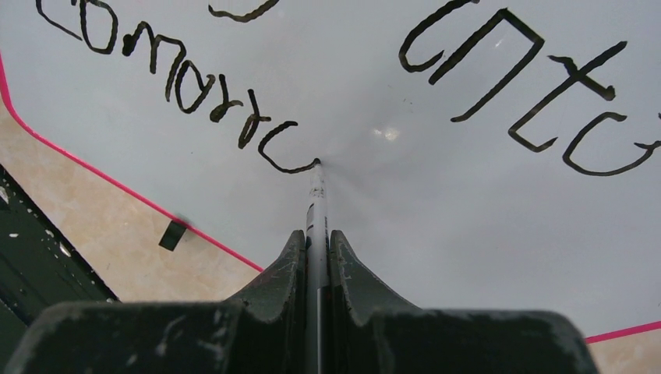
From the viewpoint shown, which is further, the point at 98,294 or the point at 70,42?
the point at 98,294

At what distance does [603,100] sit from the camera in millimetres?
130

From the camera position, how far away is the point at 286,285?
8.2 centimetres

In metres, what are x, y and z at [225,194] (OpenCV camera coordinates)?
(-0.074, 0.003, 0.234)

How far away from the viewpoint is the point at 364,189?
196mm

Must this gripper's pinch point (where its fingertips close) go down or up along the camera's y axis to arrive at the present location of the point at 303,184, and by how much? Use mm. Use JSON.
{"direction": "up", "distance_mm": 24}

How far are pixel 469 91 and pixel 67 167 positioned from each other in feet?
1.032

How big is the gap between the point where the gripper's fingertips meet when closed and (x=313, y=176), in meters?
0.045

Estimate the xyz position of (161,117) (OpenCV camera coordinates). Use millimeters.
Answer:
(-103, -44, 204)

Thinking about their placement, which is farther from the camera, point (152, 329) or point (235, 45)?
point (235, 45)

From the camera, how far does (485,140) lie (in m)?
0.154

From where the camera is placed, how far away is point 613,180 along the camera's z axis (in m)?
0.149

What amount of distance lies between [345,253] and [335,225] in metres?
0.117

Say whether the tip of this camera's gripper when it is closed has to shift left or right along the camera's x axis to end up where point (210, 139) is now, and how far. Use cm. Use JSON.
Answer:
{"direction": "left", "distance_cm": 7.0}

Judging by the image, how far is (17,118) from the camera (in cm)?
23.9

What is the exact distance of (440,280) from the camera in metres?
0.231

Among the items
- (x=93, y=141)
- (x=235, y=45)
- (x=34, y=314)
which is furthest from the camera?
(x=34, y=314)

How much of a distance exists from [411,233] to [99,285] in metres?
0.275

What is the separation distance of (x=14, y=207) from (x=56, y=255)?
50 millimetres

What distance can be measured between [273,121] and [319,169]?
0.037 m

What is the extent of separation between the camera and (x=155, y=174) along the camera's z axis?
0.791ft

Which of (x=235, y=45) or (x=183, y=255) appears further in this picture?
(x=183, y=255)

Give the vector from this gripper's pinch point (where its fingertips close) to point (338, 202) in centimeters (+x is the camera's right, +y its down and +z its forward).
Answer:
(0.8, -1.3, 6.0)

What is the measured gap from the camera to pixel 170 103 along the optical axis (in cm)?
19.4

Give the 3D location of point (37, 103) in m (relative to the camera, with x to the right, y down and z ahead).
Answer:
(-0.199, -0.059, 0.225)

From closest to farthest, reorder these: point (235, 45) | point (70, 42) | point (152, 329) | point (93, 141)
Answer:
point (152, 329) < point (235, 45) < point (70, 42) < point (93, 141)
